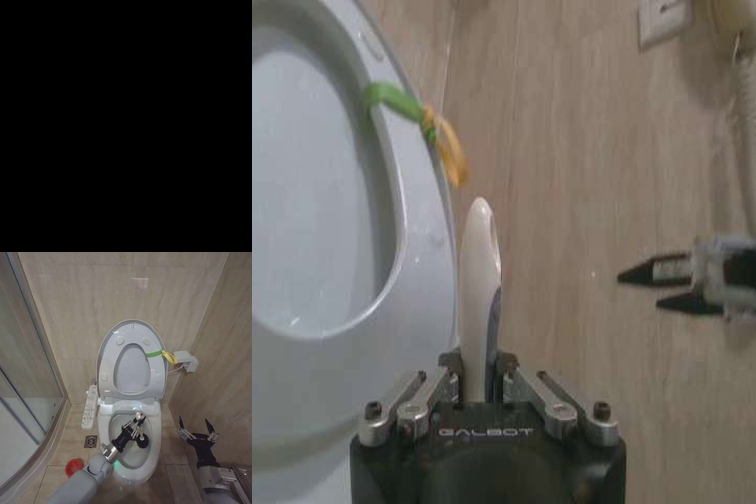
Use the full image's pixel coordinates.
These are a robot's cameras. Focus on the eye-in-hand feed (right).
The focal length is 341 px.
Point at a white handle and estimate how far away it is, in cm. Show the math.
Location: (479, 275)
Opposite edges: (459, 299), (499, 299)
Size in pixels = 499 − 459 = 40 px
Real size ≈ 2.1 cm
Depth = focal length × real size ÷ size in pixels = 341 × 2.1 ÷ 40 = 17.9 cm
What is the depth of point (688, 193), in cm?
55.8
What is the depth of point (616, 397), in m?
0.547
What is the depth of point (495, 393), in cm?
17.3
